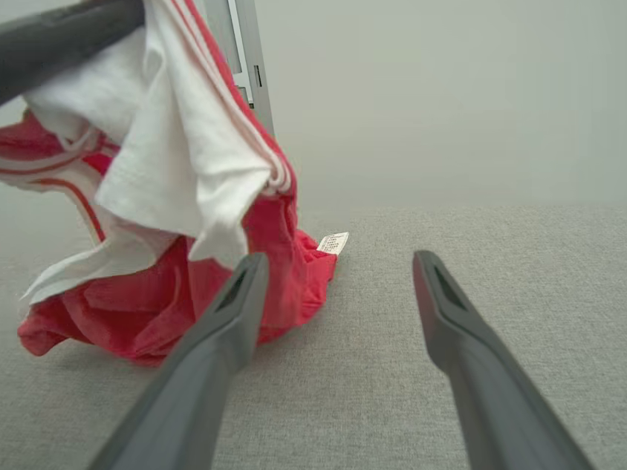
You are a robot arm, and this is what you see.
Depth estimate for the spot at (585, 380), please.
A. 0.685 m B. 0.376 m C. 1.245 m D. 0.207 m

D

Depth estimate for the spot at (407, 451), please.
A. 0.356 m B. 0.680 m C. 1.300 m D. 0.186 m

D

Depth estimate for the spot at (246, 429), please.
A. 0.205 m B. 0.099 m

A

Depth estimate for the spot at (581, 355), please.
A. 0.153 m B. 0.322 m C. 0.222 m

C

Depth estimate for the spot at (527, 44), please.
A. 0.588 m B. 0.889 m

A

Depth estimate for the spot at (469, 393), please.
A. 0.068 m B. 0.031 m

A

